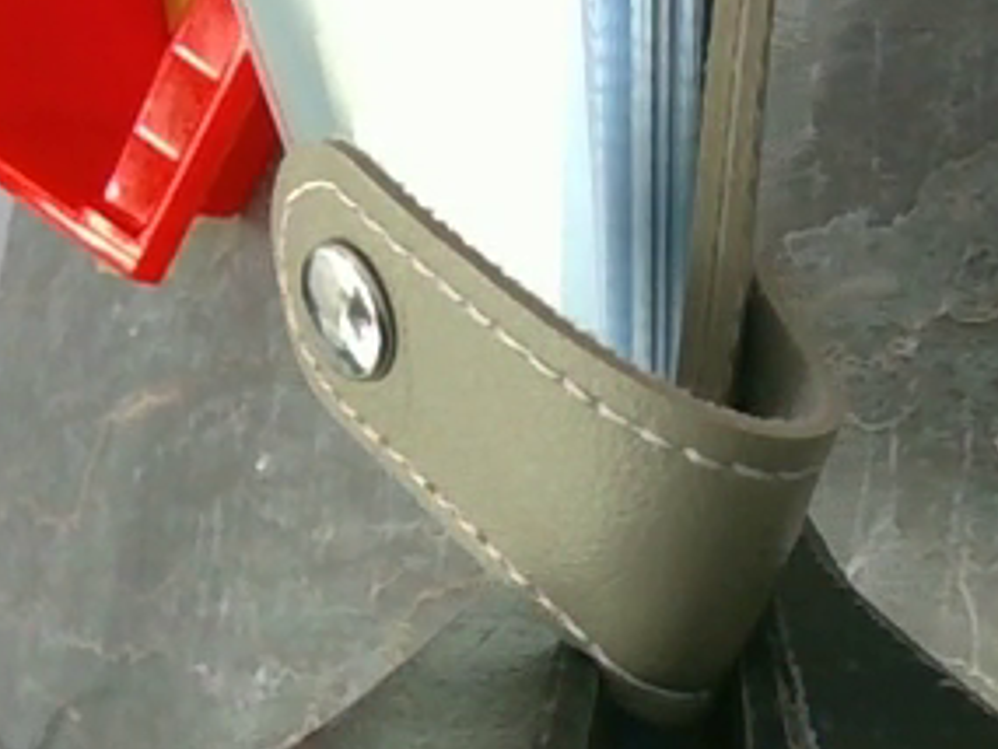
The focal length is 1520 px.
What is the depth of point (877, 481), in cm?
23.0
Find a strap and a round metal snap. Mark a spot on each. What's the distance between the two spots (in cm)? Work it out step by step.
Strap: at (611, 488), depth ≈ 9.2 cm
Round metal snap: at (344, 299), depth ≈ 10.7 cm
Gap in the image plane ≈ 2.3 cm
Depth gap = 10.7 − 9.2 = 1.5 cm
Total distance = √(gap in the image plane² + depth gap²) = √(2.3² + 1.5²) = 2.7 cm
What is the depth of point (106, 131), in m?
0.469
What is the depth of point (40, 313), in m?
0.648
